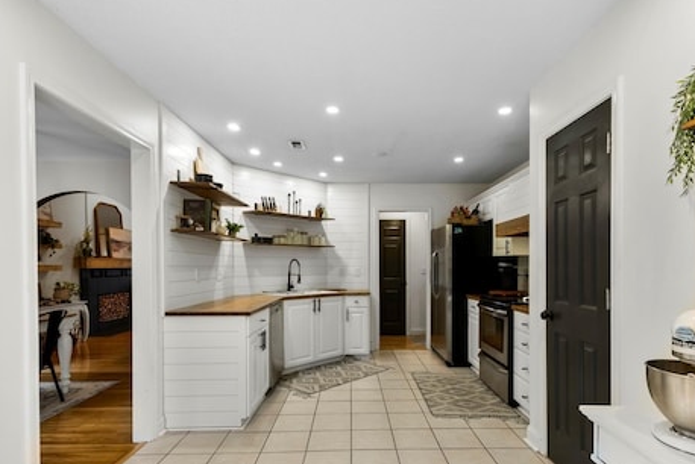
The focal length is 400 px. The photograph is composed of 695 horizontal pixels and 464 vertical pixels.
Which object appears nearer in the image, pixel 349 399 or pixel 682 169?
pixel 682 169

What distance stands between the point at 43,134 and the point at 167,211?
1.94 m

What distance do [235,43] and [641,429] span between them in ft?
8.30

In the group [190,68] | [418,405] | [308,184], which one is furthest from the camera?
[308,184]

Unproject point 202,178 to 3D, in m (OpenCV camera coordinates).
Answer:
(-1.24, -0.45, 3.50)

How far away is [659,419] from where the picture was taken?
1198mm

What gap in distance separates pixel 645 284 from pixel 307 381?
3.37 m

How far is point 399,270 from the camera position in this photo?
7.04 metres

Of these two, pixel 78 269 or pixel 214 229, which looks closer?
pixel 214 229

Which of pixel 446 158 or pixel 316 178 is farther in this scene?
pixel 316 178

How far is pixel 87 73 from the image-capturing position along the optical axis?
235 centimetres

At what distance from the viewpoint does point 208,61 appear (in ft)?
8.32

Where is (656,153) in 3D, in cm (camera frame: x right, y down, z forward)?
(131, -33, 168)

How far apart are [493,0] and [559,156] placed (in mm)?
1019

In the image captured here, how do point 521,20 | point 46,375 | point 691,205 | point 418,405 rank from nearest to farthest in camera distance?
point 691,205 → point 521,20 → point 418,405 → point 46,375

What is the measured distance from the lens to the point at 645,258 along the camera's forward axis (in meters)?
1.70

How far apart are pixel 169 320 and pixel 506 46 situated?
2.93 m

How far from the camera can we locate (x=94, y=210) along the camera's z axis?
6.80 meters

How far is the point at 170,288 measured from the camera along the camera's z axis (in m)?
3.16

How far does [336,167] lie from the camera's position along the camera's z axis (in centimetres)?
501

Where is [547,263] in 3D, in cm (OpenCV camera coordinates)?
(130, 21, 252)

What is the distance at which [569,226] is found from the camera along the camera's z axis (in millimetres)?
2298

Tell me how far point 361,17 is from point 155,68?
1415mm
